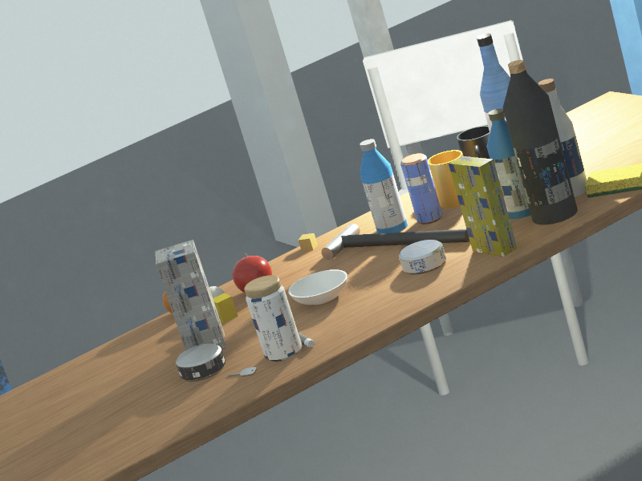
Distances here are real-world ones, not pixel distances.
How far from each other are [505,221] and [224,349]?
1.856ft

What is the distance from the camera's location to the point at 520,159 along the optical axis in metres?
3.488

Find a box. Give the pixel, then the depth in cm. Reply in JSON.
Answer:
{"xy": [189, 296], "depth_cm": 336.4}

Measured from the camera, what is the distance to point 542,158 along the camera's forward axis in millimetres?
3466

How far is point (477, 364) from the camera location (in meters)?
5.110

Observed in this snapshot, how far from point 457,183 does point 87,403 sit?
78.7 cm

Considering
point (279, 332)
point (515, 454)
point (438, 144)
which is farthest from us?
point (438, 144)

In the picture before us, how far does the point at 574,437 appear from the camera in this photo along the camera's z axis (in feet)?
14.997

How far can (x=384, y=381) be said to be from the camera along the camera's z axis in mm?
5174

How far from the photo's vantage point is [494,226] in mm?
3412

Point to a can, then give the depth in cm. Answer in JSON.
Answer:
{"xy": [201, 362], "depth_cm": 328.6}

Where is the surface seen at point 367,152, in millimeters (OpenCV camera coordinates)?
(91, -173, 3663)

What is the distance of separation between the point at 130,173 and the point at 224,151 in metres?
0.414

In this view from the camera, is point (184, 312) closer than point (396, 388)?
Yes

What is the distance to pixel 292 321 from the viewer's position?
3.271 metres

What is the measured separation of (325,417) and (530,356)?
0.582 meters

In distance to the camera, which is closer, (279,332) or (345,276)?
(279,332)

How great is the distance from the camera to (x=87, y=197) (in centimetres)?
761.5

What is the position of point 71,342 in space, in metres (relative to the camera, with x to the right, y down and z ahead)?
(-0.821, 0.337, 6.139)
